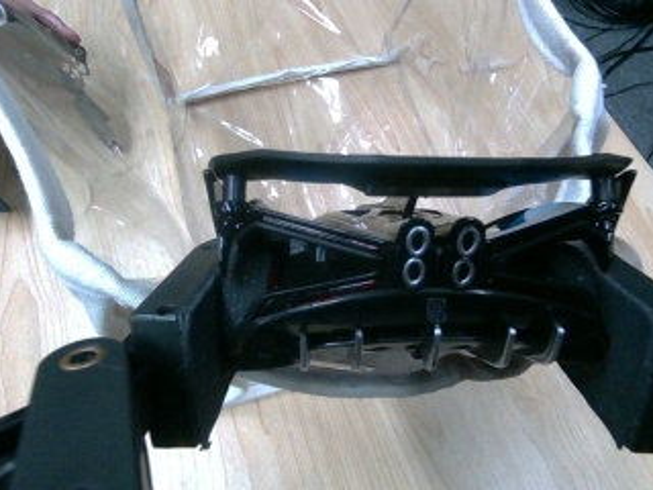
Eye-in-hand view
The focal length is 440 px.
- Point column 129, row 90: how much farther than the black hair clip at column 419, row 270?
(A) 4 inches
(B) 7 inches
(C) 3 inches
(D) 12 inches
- D
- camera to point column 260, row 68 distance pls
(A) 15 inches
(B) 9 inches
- A
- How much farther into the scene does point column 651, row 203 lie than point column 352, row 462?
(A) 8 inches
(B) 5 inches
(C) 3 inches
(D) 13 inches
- C
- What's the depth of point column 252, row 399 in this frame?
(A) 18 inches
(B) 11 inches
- B
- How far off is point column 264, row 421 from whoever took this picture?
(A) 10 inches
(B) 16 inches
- A
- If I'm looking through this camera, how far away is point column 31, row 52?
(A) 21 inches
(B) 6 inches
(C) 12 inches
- C
